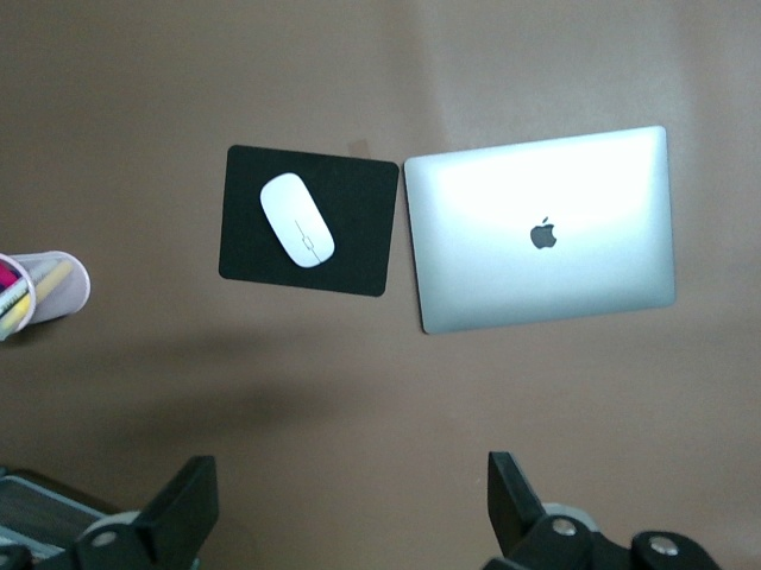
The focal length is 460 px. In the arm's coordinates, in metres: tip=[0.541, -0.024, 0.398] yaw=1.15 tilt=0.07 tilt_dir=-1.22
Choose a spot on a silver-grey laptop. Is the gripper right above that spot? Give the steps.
Silver-grey laptop: pixel (545, 230)
Going straight down, the gripper lands at: (391, 296)
Offset right in the image ≈ 0.181 m
Offset up in the image ≈ 0.077 m
Image right, in the arm's axes = (cos(yaw), sin(yaw)) = (cos(1.15), sin(1.15)) = (0.408, 0.913)
Image up, in the arm's axes = (-sin(yaw), cos(yaw)) = (-0.913, 0.408)
Move = offset right · image right + offset up · image up = 0.181 · (0.408, 0.913) + 0.077 · (-0.913, 0.408) = (0.004, 0.197) m
New position = tip + move = (0.541, -0.024) + (0.004, 0.197) = (0.545, 0.173) m
Distance to move = √(0.004² + 0.197²) = 0.197 m
Lined up (within 0.02 m)? 0.197 ≥ 0.02, so no
